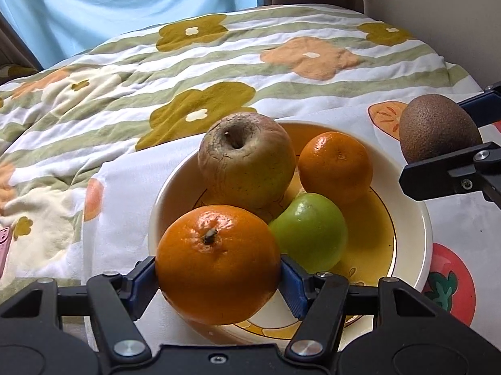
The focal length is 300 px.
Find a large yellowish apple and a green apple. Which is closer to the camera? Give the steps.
Large yellowish apple: pixel (246, 153), depth ≈ 19.5 cm
Green apple: pixel (311, 231), depth ≈ 16.9 cm
Comparison: 16.9 < 19.5
Closer: green apple
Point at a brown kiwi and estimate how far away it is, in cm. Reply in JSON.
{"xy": [435, 127], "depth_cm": 11.3}
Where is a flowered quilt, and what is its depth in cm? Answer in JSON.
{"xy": [15, 153], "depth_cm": 70.2}
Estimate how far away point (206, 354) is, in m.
0.061
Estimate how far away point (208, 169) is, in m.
0.206
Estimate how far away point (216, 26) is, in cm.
97.2
